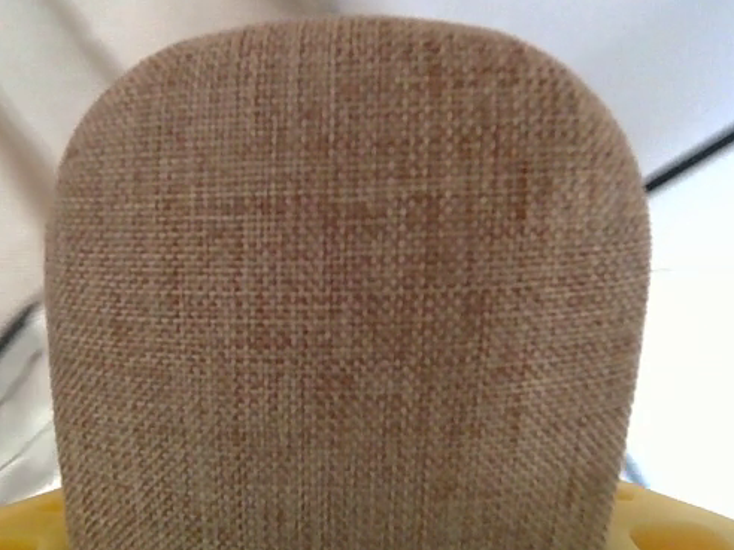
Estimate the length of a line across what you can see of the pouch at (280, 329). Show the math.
Real span ≈ 5.8 cm
Endpoints: (48, 332), (642, 326)
Span in the image = √((642 − 48)² + (332 − 326)²) = 594 px
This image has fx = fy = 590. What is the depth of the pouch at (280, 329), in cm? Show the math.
Depth = focal length × real span / span in the image = 590 × 5.8 / 594 = 5.8 cm
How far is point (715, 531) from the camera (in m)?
0.069
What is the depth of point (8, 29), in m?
0.183
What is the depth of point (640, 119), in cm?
14.4
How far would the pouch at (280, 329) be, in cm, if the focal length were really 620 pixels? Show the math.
Depth = focal length × real span / span in the image = 620 × 5.8 / 594 = 6.1 cm
